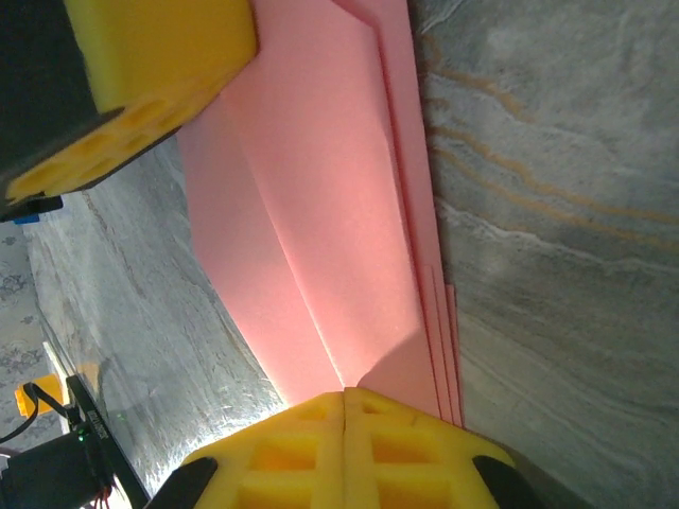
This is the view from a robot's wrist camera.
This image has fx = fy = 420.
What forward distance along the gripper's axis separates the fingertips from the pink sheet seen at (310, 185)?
1.5 centimeters

